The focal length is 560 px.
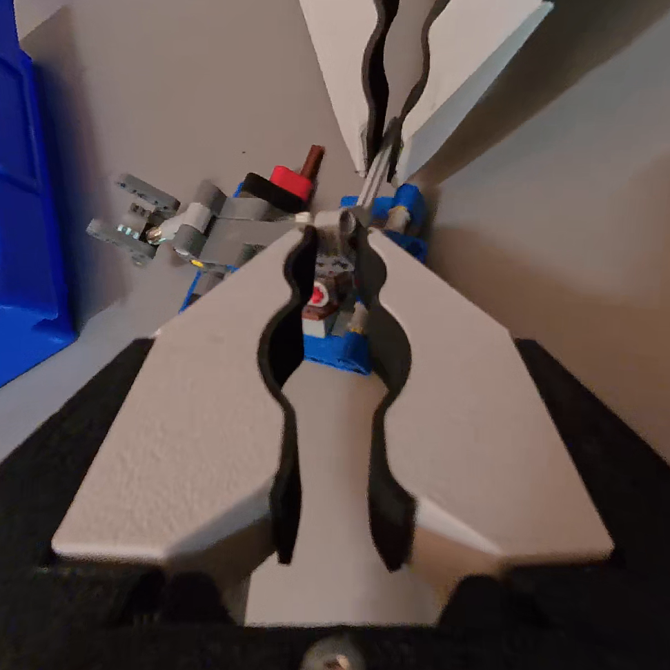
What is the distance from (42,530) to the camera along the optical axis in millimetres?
68

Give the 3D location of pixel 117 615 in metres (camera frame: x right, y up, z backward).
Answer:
(-0.023, -0.029, -0.061)

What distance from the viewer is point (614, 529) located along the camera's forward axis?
0.069 meters

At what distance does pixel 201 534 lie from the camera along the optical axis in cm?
6.8

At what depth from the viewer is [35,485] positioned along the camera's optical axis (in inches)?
2.89

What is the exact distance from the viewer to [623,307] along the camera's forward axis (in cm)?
15.2

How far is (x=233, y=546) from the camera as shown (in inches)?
2.74

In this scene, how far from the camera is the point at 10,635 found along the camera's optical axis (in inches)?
2.33

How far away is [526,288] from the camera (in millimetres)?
165

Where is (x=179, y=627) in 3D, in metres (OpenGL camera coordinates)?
(-0.015, -0.028, -0.056)

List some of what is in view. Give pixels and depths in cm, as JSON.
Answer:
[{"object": "connector", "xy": [339, 222], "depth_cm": 14.8}, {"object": "axle", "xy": [370, 190], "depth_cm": 15.9}]
